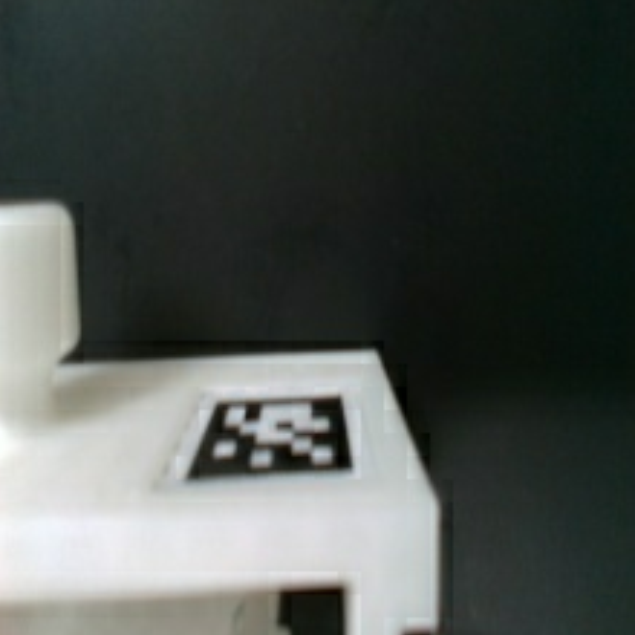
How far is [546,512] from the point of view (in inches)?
3.63

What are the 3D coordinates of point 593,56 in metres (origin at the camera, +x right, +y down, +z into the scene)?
(0.049, -0.026, 0.081)

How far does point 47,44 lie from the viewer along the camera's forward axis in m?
0.08

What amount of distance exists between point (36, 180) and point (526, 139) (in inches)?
3.59

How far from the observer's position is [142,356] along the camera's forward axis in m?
0.09

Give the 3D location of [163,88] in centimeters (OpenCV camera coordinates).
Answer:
(-2.8, -2.4, 8.3)

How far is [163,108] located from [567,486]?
88 mm

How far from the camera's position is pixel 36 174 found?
86mm

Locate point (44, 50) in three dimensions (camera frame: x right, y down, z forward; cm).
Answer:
(-5.0, -2.7, 8.3)

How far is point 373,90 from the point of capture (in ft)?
0.27

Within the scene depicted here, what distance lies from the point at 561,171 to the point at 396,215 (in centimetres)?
3.0

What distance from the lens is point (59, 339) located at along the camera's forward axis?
62 mm

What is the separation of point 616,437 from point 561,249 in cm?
2.5

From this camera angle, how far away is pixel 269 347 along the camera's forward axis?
0.293 ft

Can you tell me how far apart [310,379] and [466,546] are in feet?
0.14

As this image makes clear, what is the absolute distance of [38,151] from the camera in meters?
0.09

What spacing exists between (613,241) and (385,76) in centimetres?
4.6

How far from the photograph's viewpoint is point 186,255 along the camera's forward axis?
0.286 feet
